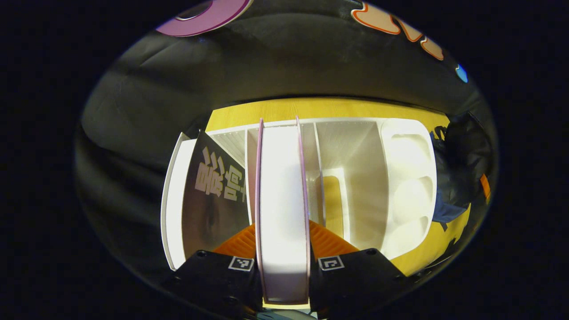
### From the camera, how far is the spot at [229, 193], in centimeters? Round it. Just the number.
15

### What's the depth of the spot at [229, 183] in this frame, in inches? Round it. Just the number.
6

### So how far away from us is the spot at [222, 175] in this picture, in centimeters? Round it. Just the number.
14

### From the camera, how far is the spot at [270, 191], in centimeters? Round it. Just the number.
10

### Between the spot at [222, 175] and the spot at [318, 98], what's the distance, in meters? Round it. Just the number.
0.41

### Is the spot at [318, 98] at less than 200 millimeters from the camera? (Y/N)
N

